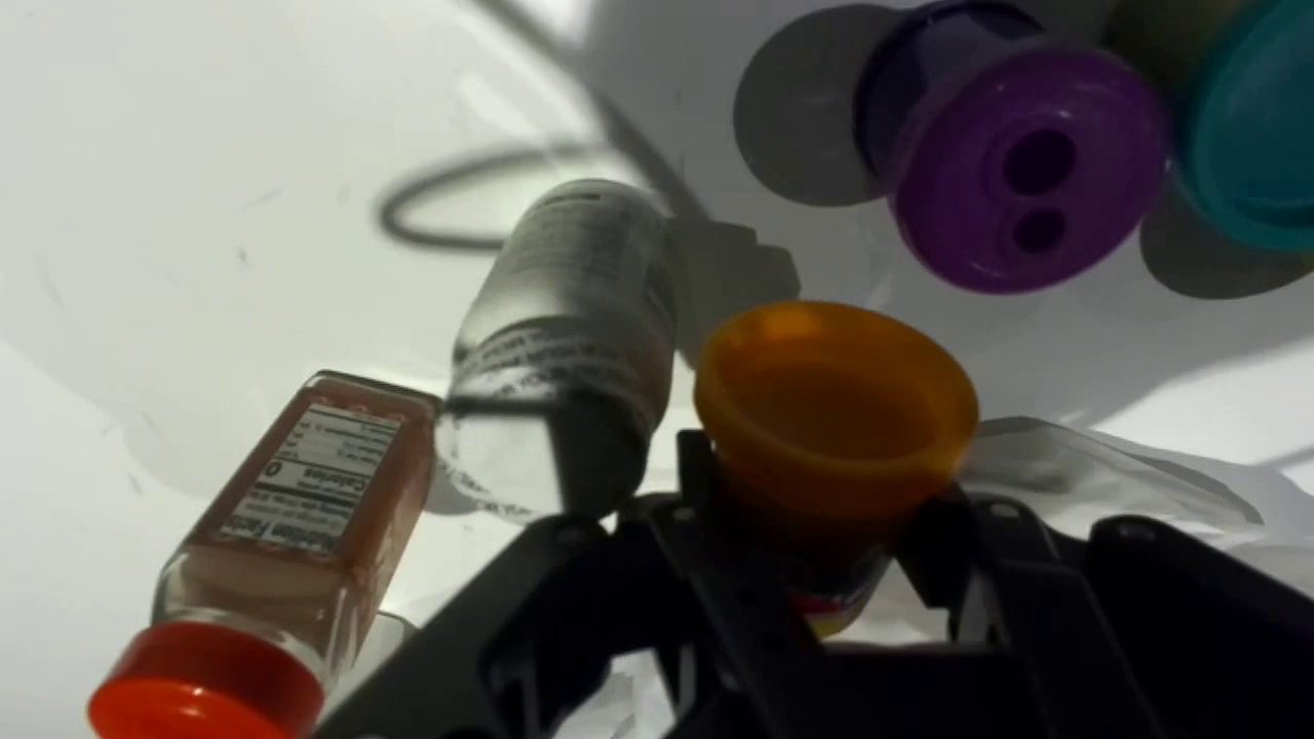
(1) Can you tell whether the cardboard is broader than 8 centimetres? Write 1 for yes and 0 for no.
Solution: not found
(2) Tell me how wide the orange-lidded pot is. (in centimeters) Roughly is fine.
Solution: 5
